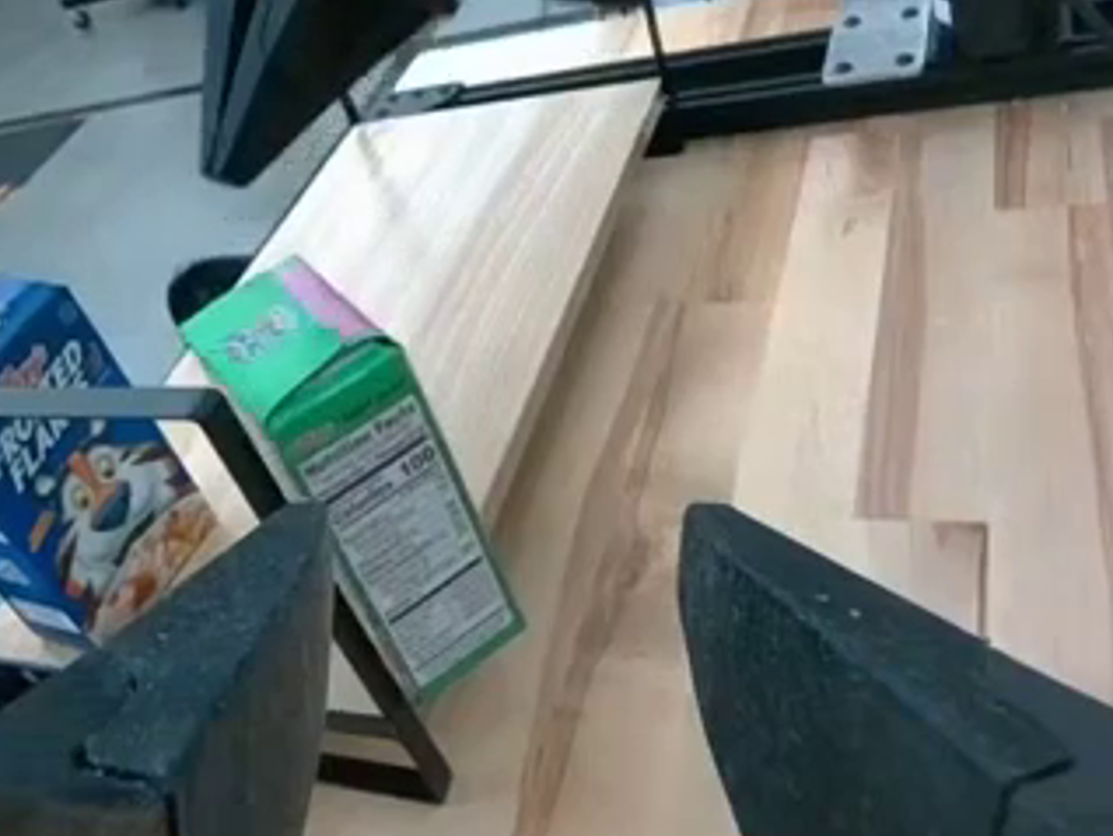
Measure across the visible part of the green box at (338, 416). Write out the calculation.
True span ≈ 13.3 cm
Opposite edges: (253, 280), (485, 651)
Apparent span = √((485 − 253)² + (651 − 280)²) = 438 px
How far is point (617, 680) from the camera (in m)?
0.38
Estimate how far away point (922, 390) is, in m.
0.43
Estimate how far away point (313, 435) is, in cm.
28.9
